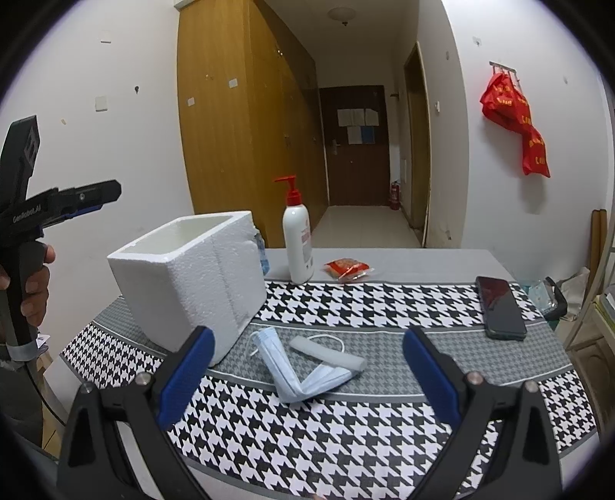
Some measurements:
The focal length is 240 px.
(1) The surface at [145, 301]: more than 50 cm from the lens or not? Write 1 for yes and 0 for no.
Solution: 0
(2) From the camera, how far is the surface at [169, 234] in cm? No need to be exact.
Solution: The range from the camera to the surface at [169, 234] is 37 cm.
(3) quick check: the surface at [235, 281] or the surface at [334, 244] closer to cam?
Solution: Of the surface at [235, 281] and the surface at [334, 244], the lower depth value goes to the surface at [235, 281].
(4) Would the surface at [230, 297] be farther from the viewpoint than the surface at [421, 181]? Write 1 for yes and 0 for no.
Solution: 0
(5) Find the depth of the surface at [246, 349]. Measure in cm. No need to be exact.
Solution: The estimated depth of the surface at [246, 349] from the camera is 31 cm.
